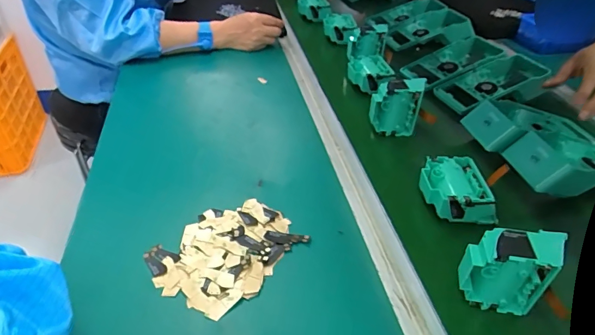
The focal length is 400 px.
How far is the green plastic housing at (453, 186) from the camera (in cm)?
45.9
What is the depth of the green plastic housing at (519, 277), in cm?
35.5
